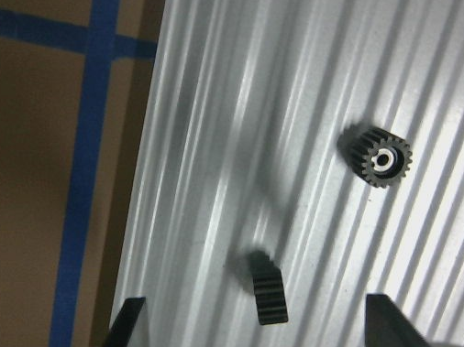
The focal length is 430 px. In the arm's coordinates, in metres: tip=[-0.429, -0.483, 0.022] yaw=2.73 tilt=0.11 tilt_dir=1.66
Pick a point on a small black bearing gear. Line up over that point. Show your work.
Small black bearing gear: pixel (381, 155)
Going straight down, the gripper lands at: (249, 289)
Gap right in the image ~ 0.053 m
Gap up in the image ~ 0.055 m
Image right, in the arm's axes = (cos(yaw), sin(yaw)) = (cos(2.73), sin(2.73)) = (-0.916, 0.400)
Image up, in the arm's axes = (-sin(yaw), cos(yaw)) = (-0.400, -0.916)
Move = gap right * image right + gap up * image up = 0.053 * (-0.916, 0.400) + 0.055 * (-0.400, -0.916) = (-0.071, -0.029) m
Target = tip + move = (-0.429, -0.483) + (-0.071, -0.029) = (-0.500, -0.512) m
Distance to move = sqrt((-0.071)**2 + (-0.029)**2) = 0.077 m
Lined up to begin with (within 0.02 m)? 0.077 >= 0.02, so no
